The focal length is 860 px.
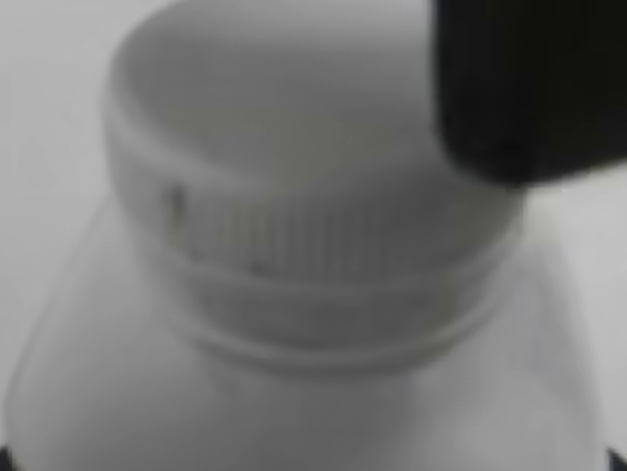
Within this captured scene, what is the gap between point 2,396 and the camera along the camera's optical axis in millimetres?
175

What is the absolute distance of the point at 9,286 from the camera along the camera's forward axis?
19.7cm

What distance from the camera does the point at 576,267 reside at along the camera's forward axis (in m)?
0.210

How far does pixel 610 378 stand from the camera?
187mm

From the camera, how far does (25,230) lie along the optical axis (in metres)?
0.210

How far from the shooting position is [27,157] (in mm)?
230

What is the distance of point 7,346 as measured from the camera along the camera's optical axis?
18.5 cm

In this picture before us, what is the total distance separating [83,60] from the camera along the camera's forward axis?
264 mm

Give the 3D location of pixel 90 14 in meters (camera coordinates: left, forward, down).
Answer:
(0.074, 0.284, -0.073)

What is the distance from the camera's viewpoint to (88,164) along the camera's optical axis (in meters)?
0.229
